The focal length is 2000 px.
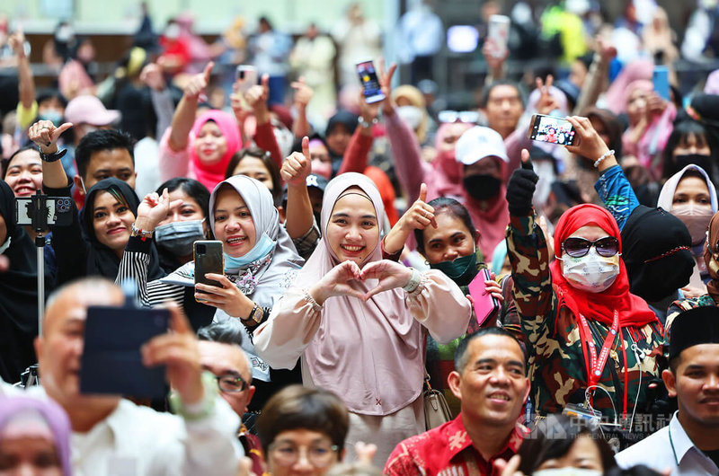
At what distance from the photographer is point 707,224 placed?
389 inches

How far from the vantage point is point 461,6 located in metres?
30.2

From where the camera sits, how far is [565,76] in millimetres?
24094

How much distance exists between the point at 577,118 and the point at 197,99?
10.4 ft

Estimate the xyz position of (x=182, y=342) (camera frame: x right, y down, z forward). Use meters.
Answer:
(-0.45, 0.27, 5.12)

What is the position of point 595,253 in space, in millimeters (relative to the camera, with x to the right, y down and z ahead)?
(971, 65, 8219)

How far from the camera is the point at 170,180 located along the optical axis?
10.4 meters

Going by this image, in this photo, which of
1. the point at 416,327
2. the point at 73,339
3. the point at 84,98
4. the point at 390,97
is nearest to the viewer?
the point at 73,339

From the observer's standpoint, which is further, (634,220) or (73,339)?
(634,220)

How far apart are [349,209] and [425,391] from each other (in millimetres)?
829

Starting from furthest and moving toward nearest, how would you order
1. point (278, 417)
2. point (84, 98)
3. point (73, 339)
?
1. point (84, 98)
2. point (278, 417)
3. point (73, 339)

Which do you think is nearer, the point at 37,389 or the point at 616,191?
the point at 37,389

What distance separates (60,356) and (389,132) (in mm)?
7021

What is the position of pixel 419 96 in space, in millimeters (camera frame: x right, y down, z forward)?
(541, -1280, 18062)

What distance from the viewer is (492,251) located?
11.4 m

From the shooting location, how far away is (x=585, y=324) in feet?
26.7

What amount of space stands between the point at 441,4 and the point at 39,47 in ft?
19.8

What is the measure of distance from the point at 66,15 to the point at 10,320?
22800 mm

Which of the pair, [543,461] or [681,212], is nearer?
[543,461]

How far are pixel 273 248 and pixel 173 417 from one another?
10.6ft

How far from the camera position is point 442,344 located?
856 cm

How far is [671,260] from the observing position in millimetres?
9008

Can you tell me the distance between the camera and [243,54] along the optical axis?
1048 inches
